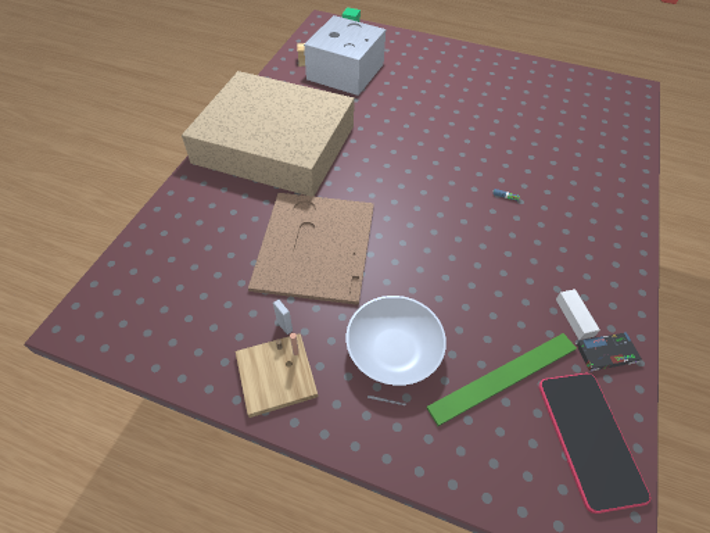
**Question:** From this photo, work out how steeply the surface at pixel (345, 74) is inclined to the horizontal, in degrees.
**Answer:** 90 deg.

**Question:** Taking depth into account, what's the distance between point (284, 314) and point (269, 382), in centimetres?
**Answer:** 8.8 cm.

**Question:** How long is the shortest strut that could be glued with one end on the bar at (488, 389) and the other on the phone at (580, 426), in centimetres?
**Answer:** 1.3 cm.

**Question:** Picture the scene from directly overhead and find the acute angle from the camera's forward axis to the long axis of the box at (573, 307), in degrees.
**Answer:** 15 deg.

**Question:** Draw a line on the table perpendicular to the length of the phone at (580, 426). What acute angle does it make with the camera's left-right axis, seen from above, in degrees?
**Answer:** 10 deg.

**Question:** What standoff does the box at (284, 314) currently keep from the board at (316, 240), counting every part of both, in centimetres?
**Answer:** 3.9 cm.

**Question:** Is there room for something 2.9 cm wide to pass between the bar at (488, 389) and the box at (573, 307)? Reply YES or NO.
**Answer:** NO.

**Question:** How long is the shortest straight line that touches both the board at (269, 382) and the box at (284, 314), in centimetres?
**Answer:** 0.9 cm.

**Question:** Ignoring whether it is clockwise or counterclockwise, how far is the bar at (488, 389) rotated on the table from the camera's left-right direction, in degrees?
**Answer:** 28 deg.

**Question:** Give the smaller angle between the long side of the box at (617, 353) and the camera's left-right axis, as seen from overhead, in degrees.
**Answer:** 11 deg.

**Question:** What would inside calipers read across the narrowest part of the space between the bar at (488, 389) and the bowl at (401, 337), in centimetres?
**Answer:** 3.3 cm.

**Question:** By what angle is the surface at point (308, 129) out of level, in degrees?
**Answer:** 0 deg.

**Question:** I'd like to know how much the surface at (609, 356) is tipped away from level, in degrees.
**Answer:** 1 deg.

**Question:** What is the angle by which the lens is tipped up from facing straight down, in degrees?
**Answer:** 36 deg.

